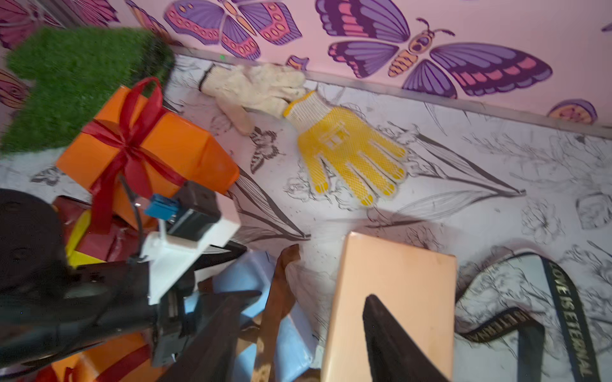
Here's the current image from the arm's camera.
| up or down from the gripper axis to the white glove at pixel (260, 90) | up |
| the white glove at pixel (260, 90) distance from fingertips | 40.4 centimetres |
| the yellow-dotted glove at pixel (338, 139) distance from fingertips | 31.5 centimetres |
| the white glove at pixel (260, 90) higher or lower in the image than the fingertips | higher |
